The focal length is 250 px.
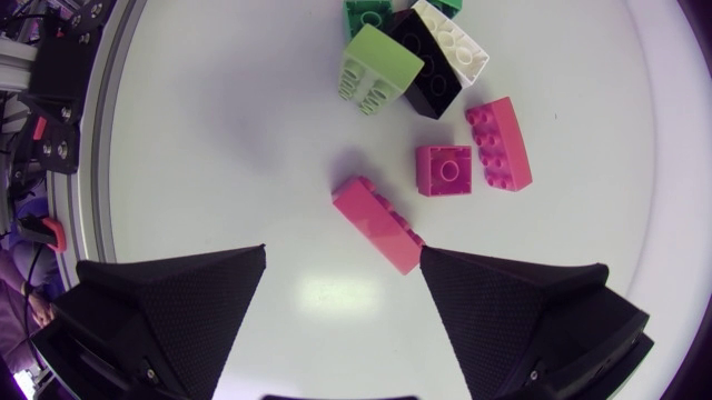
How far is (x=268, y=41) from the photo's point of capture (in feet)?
0.490

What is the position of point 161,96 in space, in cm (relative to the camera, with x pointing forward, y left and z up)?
(14.7, 14.1, 7.0)

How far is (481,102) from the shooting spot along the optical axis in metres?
0.166

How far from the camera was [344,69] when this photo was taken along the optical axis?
103 millimetres

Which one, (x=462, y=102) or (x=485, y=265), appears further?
(x=462, y=102)

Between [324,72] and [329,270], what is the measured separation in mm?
136

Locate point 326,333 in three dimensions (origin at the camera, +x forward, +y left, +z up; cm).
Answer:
(18.0, 1.6, -11.9)

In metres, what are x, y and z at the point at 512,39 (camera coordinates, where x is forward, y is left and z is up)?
(0.162, -0.148, 0.132)

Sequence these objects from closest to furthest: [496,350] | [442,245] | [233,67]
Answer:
[496,350] → [233,67] → [442,245]

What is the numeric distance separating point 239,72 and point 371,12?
0.096 meters

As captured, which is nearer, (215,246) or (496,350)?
(496,350)

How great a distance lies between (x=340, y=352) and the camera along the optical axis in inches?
7.24

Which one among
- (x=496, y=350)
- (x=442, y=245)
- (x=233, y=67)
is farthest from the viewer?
(x=442, y=245)

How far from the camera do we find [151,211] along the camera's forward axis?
15.7 centimetres

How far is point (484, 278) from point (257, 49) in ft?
0.596

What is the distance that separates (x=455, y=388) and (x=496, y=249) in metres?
0.185

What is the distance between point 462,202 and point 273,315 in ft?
0.553

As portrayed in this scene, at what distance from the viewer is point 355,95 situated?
0.137 meters

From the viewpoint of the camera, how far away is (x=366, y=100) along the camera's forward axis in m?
0.133

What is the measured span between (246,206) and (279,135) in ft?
0.174

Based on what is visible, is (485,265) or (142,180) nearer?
(485,265)

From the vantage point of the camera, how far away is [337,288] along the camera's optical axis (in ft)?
0.576

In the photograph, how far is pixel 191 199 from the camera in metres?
0.159
